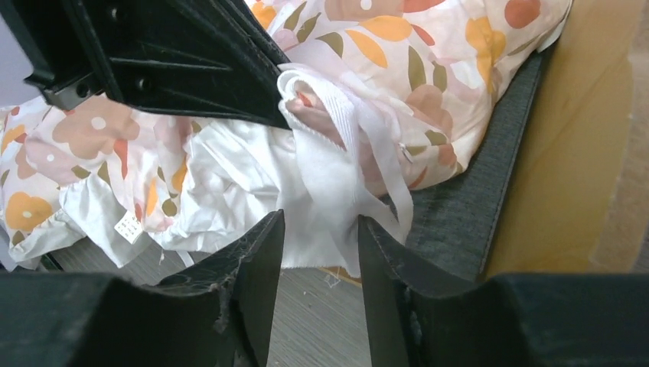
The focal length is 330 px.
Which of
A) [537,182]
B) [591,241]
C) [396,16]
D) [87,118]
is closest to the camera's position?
[591,241]

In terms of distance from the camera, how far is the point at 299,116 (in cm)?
13.3

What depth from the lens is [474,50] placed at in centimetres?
25.4

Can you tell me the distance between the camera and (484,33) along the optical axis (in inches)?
10.25

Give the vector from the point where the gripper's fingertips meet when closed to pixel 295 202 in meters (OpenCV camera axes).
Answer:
(-0.012, -0.008, 0.009)

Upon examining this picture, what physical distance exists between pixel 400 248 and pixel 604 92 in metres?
0.108

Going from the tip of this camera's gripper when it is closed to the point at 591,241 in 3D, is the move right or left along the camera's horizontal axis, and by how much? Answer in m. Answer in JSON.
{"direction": "right", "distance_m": 0.081}

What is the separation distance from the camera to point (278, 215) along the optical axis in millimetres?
139

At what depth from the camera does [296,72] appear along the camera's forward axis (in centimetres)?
13.0

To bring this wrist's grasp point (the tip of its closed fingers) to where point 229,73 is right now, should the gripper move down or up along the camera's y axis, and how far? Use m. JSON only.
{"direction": "up", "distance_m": 0.063}

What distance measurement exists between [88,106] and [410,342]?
0.356 metres

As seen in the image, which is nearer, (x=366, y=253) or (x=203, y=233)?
(x=366, y=253)

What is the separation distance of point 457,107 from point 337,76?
0.092 m

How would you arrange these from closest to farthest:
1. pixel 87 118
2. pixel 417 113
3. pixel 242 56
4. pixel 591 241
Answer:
pixel 591 241 < pixel 242 56 < pixel 417 113 < pixel 87 118

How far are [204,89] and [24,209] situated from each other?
456 mm

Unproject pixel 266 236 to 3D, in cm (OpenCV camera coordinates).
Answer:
(-2.0, 1.7, 11.1)

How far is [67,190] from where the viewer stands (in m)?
0.328

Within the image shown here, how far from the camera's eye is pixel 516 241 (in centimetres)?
20.0

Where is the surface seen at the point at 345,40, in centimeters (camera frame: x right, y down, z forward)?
(1.3, -10.2, 23.2)

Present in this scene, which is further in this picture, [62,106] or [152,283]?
[152,283]

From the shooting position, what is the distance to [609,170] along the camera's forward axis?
0.335 ft

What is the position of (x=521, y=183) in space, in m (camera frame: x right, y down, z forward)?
(0.145, -0.001, 0.244)

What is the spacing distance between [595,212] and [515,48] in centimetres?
22.8

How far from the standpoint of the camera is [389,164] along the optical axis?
0.148 metres

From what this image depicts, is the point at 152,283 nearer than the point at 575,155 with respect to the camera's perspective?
No

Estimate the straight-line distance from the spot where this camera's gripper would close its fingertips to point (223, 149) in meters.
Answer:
0.069

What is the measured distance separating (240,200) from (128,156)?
0.461ft
